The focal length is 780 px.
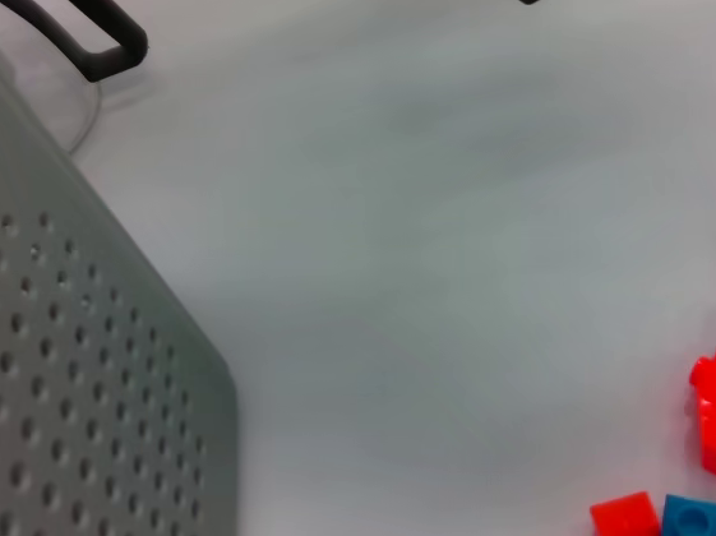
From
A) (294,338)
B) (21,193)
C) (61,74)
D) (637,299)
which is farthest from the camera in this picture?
(61,74)

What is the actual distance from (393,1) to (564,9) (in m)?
0.093

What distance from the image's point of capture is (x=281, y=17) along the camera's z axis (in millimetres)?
435

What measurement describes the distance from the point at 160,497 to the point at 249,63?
27.5 centimetres

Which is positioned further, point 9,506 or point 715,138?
point 715,138

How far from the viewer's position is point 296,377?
0.282 metres

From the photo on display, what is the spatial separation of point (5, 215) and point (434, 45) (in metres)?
0.252

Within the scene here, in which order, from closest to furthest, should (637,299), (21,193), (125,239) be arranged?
(21,193) < (125,239) < (637,299)

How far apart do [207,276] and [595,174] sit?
0.161 metres

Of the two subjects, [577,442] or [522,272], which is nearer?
[577,442]

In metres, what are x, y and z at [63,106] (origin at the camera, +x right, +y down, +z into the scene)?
(-0.170, -0.093, 0.452)

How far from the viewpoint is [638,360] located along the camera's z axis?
9.58 inches

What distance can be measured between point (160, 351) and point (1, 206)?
69mm

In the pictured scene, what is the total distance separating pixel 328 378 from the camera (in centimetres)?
27.7

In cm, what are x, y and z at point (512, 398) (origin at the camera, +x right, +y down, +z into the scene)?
(4.9, 4.2, 24.9)

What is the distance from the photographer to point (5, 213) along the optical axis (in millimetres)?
171

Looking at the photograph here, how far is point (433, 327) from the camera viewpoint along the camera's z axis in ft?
0.904

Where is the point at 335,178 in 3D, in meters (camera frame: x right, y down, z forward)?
(-0.010, -0.040, 0.341)

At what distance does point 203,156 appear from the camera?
38.1 cm

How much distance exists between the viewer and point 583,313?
26.0 centimetres

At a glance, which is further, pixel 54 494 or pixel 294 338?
pixel 294 338

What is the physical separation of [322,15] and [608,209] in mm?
212

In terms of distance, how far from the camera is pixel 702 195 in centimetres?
27.2
